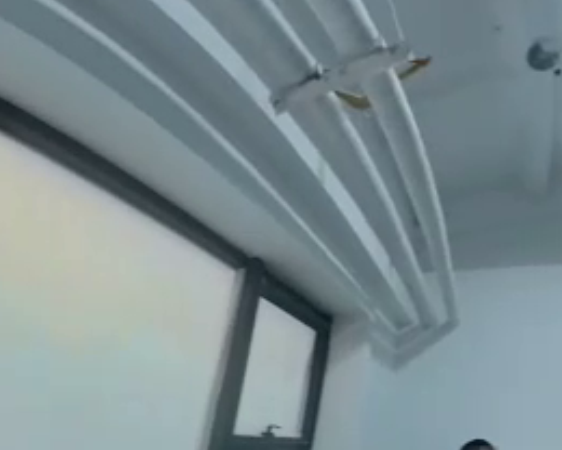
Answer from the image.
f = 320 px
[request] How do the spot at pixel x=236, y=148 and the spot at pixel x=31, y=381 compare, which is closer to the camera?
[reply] The spot at pixel x=31, y=381, it seems.
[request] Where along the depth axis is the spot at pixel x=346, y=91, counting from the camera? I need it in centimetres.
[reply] The spot at pixel x=346, y=91 sits about 113.4 centimeters away.
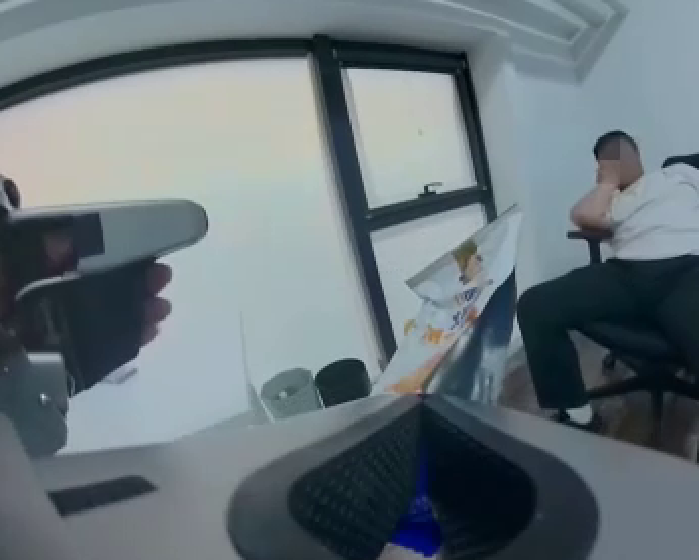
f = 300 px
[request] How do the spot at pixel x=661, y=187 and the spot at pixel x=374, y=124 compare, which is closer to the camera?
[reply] The spot at pixel x=661, y=187, it seems.
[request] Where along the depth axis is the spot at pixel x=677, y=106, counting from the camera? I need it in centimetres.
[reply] The spot at pixel x=677, y=106 sits about 98.1 centimeters away.
